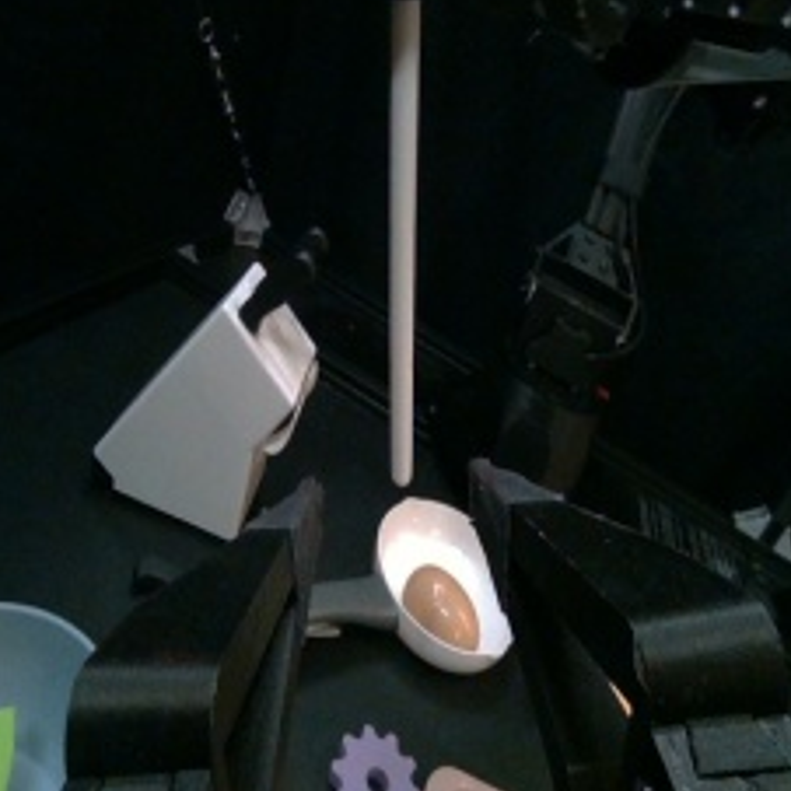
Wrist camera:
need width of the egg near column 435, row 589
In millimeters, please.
roughly 37 millimeters
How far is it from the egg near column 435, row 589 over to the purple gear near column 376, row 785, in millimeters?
roughly 115 millimeters
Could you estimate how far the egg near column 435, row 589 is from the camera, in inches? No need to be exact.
roughly 16 inches
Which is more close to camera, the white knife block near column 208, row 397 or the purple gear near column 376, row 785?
the purple gear
